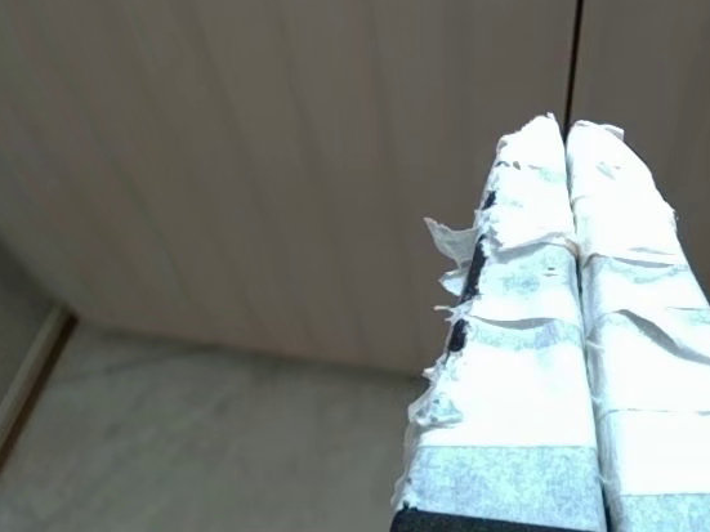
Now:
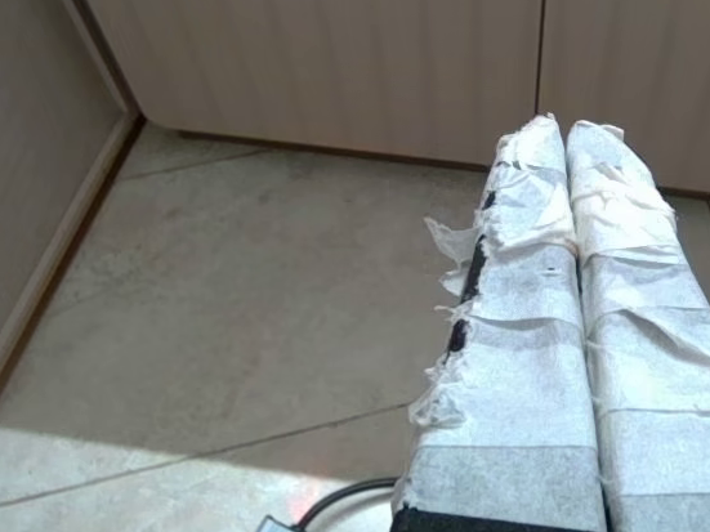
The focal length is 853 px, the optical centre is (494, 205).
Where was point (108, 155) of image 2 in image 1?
[35, 361]
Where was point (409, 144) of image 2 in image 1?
[390, 359]
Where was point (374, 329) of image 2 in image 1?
out of view
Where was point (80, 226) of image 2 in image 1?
[1, 450]
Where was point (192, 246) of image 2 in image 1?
[134, 475]
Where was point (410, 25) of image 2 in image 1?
[387, 260]
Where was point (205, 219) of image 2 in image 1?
[150, 437]
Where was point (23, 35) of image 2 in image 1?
out of view
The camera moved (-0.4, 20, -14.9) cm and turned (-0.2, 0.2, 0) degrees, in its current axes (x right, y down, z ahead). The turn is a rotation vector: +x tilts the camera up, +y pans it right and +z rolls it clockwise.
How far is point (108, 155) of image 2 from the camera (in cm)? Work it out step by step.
Same point in image 1: (35, 361)
Lens distortion: small
Without the rotation = (35, 361) rotated by (0.2, -0.2, 0) degrees = (31, 358)
Disparity in y = 358 − 155 = 203 px
Pixels from centre = 358 − 205 = 153 px
Depth = (focal length × move down − pixels from centre × move ahead) ÷ disparity = (853 × 20 − 153 × (-14.9)) ÷ 203 = (17060 − (-2279.7)) ÷ 203 = 19339.7 ÷ 203 = 95.3 cm
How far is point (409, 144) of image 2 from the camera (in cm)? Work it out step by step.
Same point in image 1: (390, 359)
Lens distortion: small
Without the rotation = (390, 359) rotated by (0.2, -0.2, 0) degrees = (387, 356)
Disparity in y = 356 − 144 = 212 px
Pixels from centre = 356 − 205 = 151 px
Depth = (focal length × move down − pixels from centre × move ahead) ÷ disparity = (853 × 20 − 151 × (-14.9)) ÷ 212 = (17060 − (-2249.9)) ÷ 212 = 19309.9 ÷ 212 = 91.1 cm
